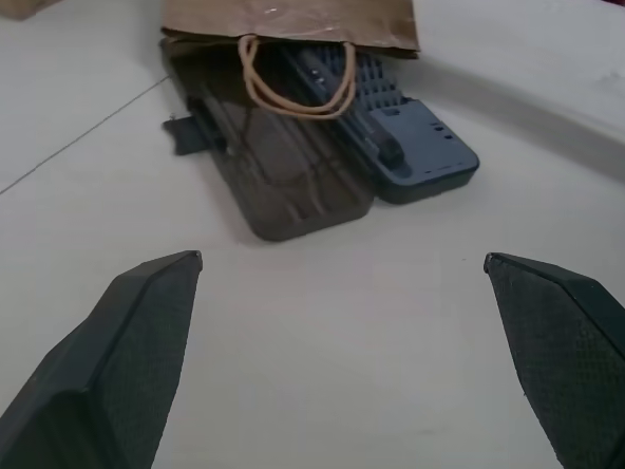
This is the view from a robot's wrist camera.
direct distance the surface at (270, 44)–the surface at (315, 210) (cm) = 17
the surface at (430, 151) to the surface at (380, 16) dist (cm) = 15
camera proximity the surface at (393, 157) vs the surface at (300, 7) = surface at (393, 157)
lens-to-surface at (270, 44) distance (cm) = 33
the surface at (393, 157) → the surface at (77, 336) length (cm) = 22
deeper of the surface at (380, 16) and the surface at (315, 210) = surface at (380, 16)
